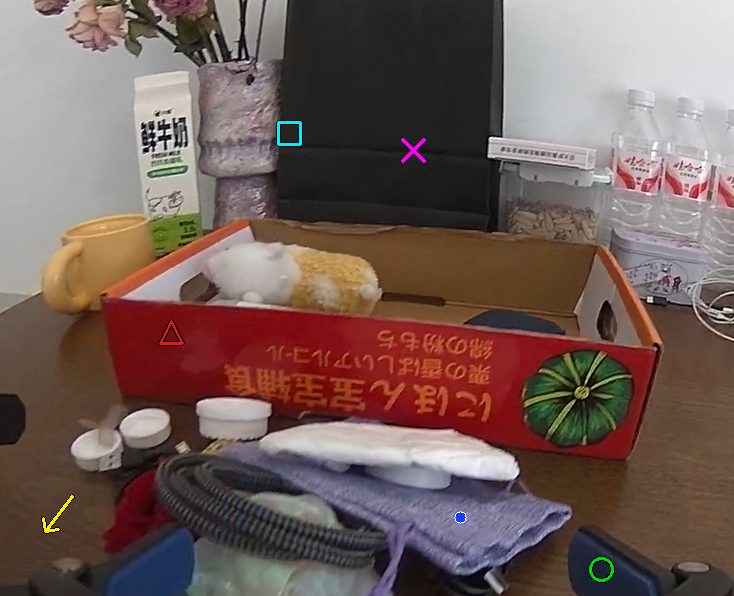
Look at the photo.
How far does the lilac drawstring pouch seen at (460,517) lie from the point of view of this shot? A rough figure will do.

21 centimeters

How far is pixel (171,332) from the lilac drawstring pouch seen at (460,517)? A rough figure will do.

21 centimeters

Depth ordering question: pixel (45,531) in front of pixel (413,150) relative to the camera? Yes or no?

yes

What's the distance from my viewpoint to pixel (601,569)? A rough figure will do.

10 centimeters

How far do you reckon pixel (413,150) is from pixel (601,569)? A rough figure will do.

57 centimeters

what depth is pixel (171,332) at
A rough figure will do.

33 centimeters

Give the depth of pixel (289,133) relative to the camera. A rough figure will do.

68 centimeters

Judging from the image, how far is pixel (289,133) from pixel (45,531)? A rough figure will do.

54 centimeters

